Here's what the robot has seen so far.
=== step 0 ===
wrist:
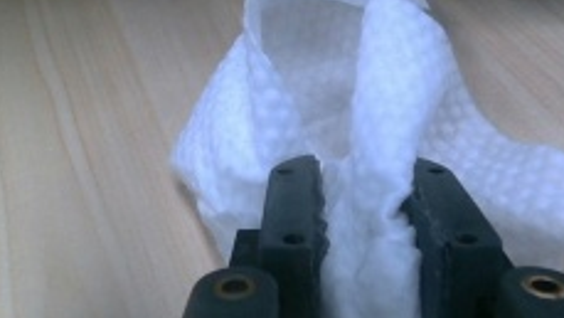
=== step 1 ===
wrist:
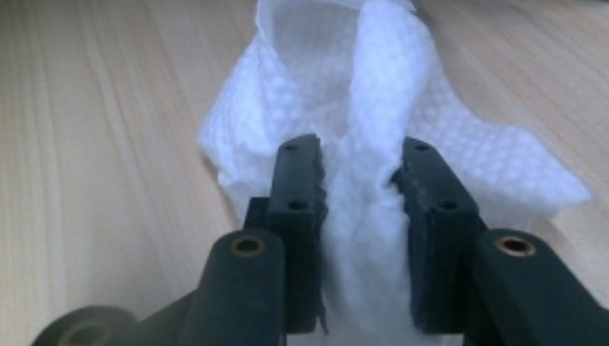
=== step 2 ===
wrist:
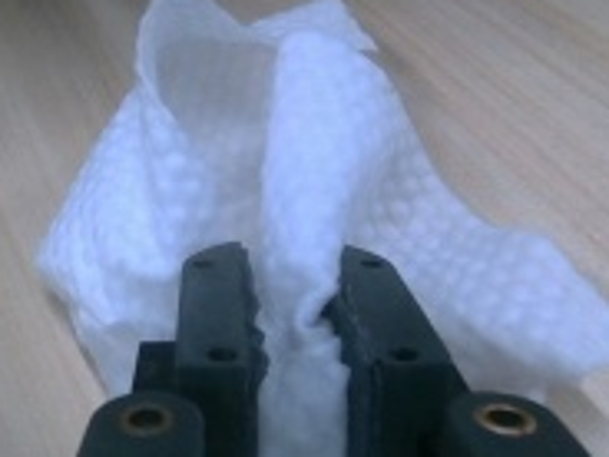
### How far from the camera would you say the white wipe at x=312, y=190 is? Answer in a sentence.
In this image, the depth of the white wipe at x=312, y=190 is roughly 3.7 inches.

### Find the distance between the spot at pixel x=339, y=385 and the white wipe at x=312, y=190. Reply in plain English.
Straight-line distance, the spot at pixel x=339, y=385 to the white wipe at x=312, y=190: 1.0 inches.

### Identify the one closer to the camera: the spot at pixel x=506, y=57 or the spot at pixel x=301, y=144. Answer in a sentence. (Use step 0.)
Of the two, the spot at pixel x=506, y=57 and the spot at pixel x=301, y=144, the one nearest the camera is the spot at pixel x=301, y=144.

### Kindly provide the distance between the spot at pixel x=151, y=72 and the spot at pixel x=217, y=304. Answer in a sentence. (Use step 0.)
The segment joining the spot at pixel x=151, y=72 and the spot at pixel x=217, y=304 has a length of 4.3 inches.

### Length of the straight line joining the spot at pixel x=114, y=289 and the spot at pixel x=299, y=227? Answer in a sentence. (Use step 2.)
The distance of the spot at pixel x=114, y=289 from the spot at pixel x=299, y=227 is about 1.1 inches.

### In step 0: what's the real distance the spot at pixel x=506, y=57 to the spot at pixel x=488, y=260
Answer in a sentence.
The direct distance between the spot at pixel x=506, y=57 and the spot at pixel x=488, y=260 works out to 3.1 inches.

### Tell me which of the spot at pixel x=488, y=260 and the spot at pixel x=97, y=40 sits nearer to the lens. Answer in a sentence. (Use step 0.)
Of the spot at pixel x=488, y=260 and the spot at pixel x=97, y=40, nearest the camera position is the spot at pixel x=488, y=260.

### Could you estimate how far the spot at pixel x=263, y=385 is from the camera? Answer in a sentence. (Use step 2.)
The picture puts the spot at pixel x=263, y=385 at a depth of 3.3 inches.

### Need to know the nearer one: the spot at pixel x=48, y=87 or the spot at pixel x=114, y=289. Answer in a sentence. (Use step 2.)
Checking the spot at pixel x=48, y=87 against the spot at pixel x=114, y=289, the one with less depth is the spot at pixel x=114, y=289.

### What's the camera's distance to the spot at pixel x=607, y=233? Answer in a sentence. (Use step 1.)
The distance between the lens and the spot at pixel x=607, y=233 is 3.9 inches.

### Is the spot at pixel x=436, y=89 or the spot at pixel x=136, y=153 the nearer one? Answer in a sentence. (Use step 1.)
Looking at the spot at pixel x=436, y=89 and the spot at pixel x=136, y=153, the camera sits closer to the spot at pixel x=436, y=89.

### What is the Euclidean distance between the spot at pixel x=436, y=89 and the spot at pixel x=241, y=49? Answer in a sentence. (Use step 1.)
The estimated distance from the spot at pixel x=241, y=49 to the spot at pixel x=436, y=89 is 2.9 inches.

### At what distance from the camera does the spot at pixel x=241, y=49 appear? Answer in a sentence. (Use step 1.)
The estimated depth of the spot at pixel x=241, y=49 from the camera is 6.0 inches.

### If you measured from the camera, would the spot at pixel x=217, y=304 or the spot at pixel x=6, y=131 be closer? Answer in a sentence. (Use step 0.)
Comparing the spot at pixel x=217, y=304 with the spot at pixel x=6, y=131, the nearer to the camera is the spot at pixel x=217, y=304.

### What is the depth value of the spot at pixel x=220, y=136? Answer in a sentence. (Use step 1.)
Measured from the camera, the spot at pixel x=220, y=136 is 4.4 inches away.

